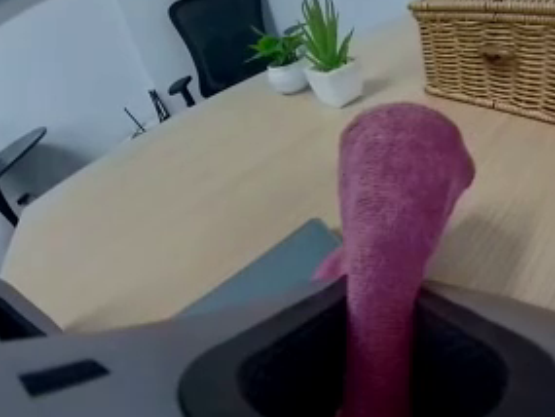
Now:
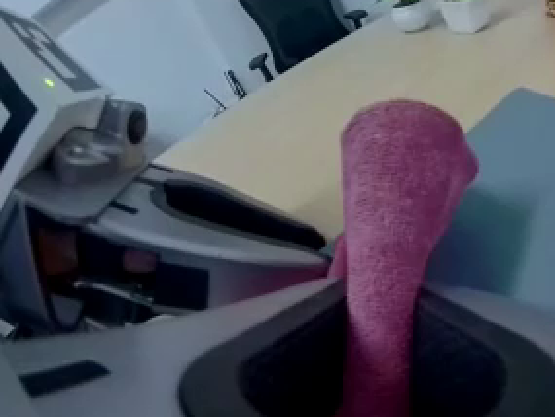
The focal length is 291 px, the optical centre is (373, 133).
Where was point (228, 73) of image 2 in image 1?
[152, 92]
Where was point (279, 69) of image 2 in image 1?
[204, 93]
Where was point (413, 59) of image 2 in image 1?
[266, 135]
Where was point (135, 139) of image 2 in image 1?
out of view
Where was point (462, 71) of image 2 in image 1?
[298, 164]
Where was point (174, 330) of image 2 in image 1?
on the gripper
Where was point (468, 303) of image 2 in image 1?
on the gripper
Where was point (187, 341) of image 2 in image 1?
on the gripper
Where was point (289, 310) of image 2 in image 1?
on the gripper
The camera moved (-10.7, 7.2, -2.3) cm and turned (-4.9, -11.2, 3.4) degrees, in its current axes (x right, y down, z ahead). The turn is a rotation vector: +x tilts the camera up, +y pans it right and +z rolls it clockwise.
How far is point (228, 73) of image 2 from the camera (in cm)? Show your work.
In image 1: (152, 92)
Lens distortion: too large to triangulate
Depth by eye ≈ 175.7 cm
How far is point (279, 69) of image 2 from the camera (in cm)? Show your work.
In image 1: (204, 93)
Lens distortion: too large to triangulate
Depth by eye ≈ 170.4 cm
